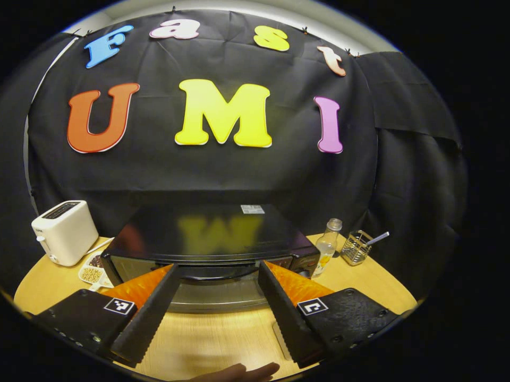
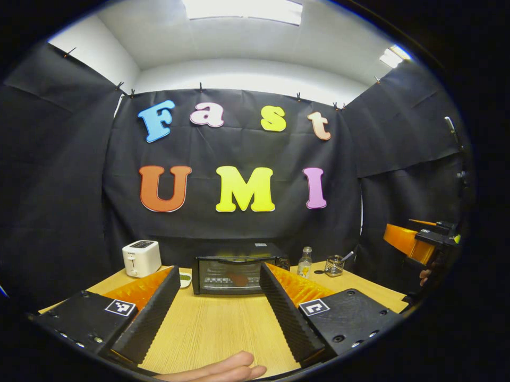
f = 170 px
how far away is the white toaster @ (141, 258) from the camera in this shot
That's 50.7 centimeters.
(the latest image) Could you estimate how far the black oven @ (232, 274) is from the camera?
Around 50.8 centimeters.
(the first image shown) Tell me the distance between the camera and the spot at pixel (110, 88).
31.6 centimeters or so.
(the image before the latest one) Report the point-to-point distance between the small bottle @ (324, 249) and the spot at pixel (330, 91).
Estimated: 73.3 centimeters.
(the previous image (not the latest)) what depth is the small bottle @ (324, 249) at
That's 35.1 centimeters.
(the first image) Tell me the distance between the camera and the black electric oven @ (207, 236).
Looks like 23.7 centimeters.
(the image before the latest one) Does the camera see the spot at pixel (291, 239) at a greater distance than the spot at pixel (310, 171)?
No
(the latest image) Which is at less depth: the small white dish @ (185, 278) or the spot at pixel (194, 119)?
The small white dish @ (185, 278) is closer to the camera.
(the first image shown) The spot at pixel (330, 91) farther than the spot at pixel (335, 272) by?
20.2 centimeters.
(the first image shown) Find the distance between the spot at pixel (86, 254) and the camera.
Looks like 27.1 centimeters.
